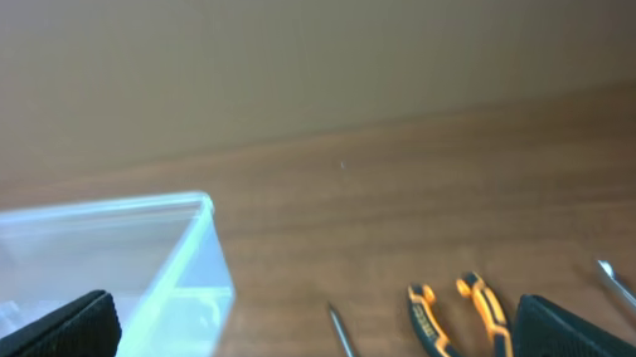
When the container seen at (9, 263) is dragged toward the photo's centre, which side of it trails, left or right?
left
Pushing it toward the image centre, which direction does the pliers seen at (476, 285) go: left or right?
left
